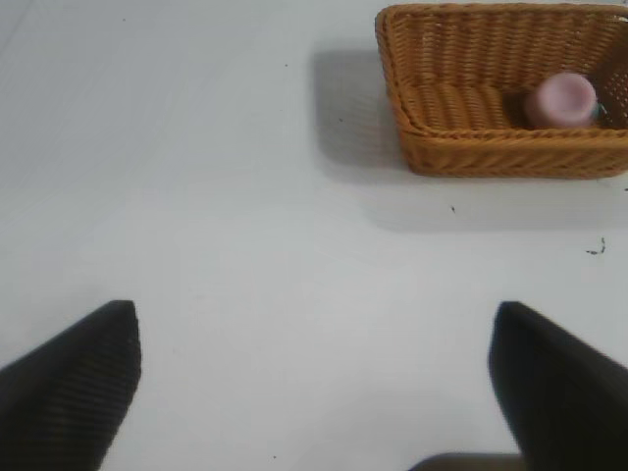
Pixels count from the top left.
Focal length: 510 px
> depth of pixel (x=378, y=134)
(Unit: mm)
Maybe 465 mm.
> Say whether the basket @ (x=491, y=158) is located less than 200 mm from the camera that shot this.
No.
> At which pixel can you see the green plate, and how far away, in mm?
No green plate in view, so I can't say.
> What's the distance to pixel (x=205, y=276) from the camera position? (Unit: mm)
Depth: 370 mm.
